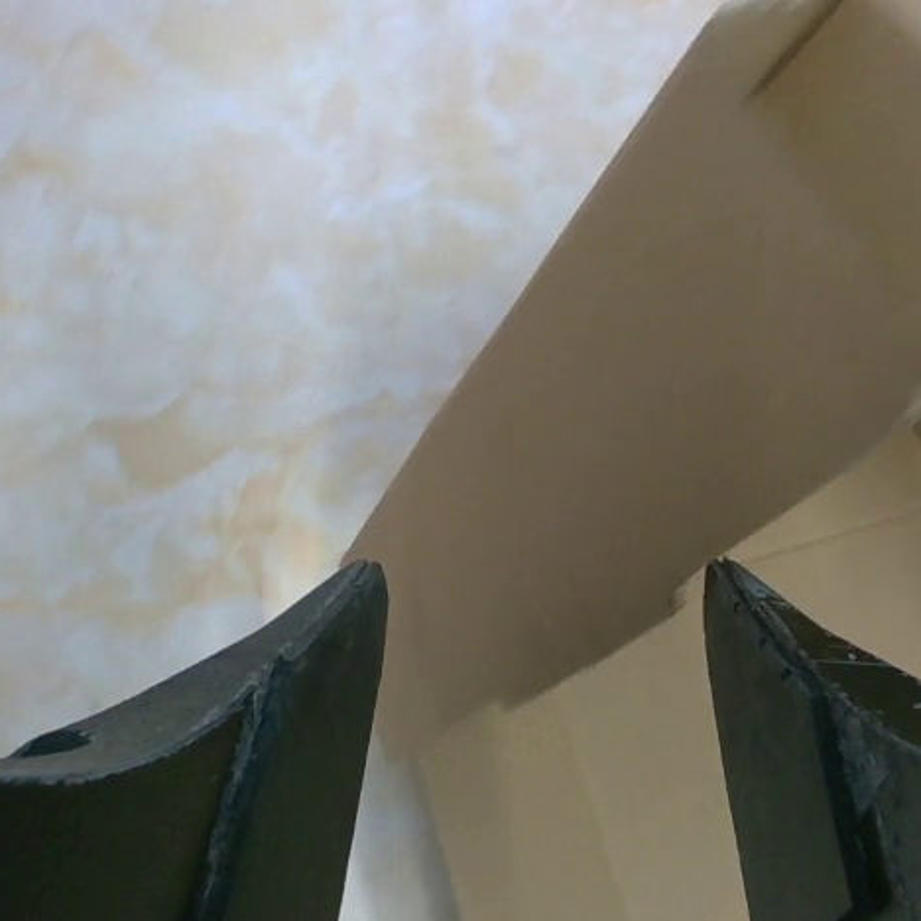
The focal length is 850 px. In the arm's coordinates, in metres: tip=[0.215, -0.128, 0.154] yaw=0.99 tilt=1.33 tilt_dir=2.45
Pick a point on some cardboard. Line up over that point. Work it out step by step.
Cardboard: at (914, 191)
Spot straight below the gripper: (355, 707)
Offset right in the picture ≈ 0.039 m
Offset up in the picture ≈ 0.053 m
Picture right, in the arm's axes = (cos(yaw), sin(yaw)) = (cos(0.99), sin(0.99)) = (0.549, 0.836)
Picture up, in the arm's axes = (-sin(yaw), cos(yaw)) = (-0.836, 0.549)
Move = offset right * picture right + offset up * picture up = 0.039 * (0.549, 0.836) + 0.053 * (-0.836, 0.549) = (-0.023, 0.062) m
New position = tip + move = (0.215, -0.128) + (-0.023, 0.062) = (0.192, -0.066) m
Distance to move = sqrt((-0.023)^2 + 0.062^2) = 0.066 m
Lined up before the move (within 0.02 m)? 0.066 >= 0.02, so no
